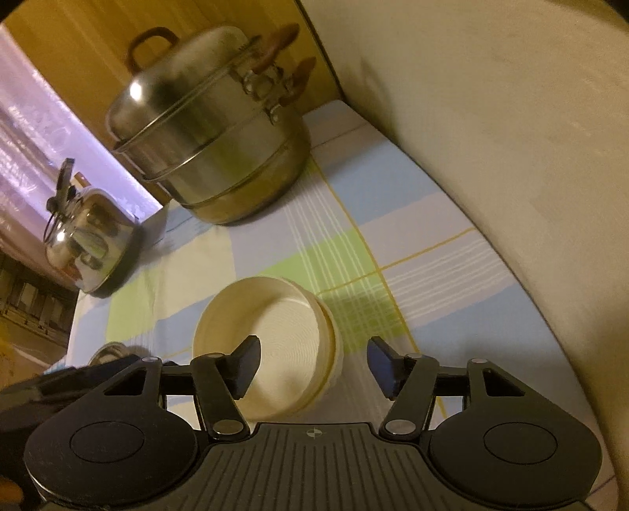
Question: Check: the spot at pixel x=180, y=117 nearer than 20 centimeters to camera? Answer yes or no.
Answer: No.

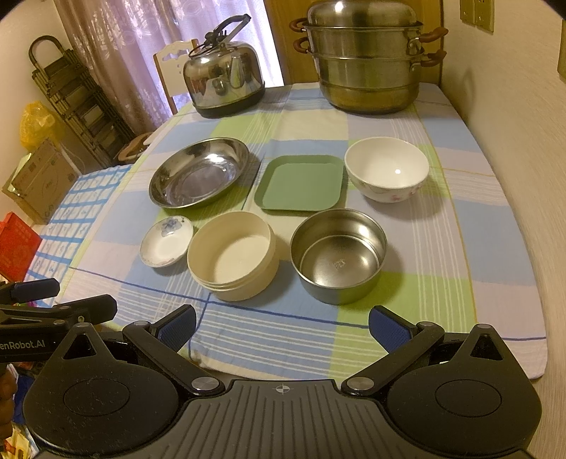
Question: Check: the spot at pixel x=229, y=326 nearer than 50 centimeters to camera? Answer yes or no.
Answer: Yes.

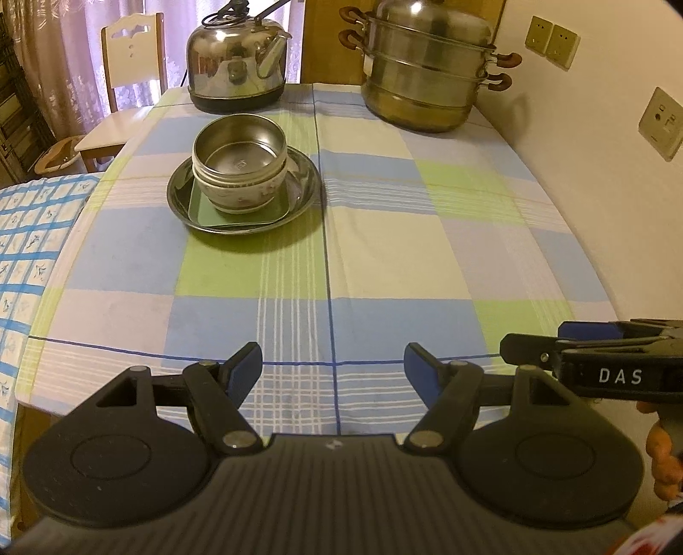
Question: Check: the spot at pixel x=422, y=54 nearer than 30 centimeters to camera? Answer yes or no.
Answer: No.

